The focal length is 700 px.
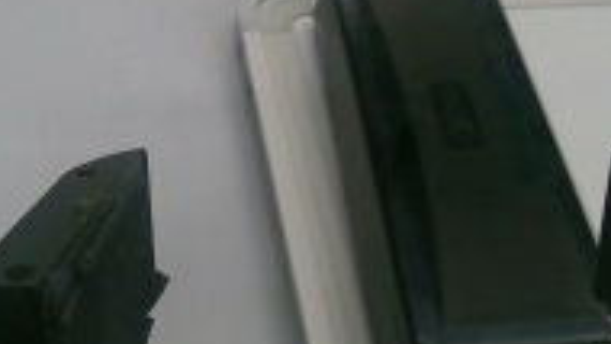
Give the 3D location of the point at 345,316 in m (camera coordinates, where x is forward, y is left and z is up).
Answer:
(0.178, -0.010, -0.037)

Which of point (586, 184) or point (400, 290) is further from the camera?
point (586, 184)

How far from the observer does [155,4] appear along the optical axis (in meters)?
0.239

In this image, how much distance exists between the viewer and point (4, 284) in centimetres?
6.9

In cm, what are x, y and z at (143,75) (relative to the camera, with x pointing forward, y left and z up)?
(22.0, 5.1, 3.0)

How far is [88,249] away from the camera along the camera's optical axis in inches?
3.03

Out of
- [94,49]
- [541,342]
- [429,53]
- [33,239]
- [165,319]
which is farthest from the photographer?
[94,49]

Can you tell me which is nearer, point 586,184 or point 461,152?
point 461,152

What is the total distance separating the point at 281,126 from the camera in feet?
0.676

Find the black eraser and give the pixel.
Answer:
(461, 162)

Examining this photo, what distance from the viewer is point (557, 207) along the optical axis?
0.174 m

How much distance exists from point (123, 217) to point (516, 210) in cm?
11.3

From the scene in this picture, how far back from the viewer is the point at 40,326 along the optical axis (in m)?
0.069

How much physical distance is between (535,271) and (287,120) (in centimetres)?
8.4

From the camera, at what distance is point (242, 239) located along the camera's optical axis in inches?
7.60

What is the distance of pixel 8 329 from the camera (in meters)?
0.070

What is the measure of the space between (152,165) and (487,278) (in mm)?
99

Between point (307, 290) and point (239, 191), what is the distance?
39 millimetres
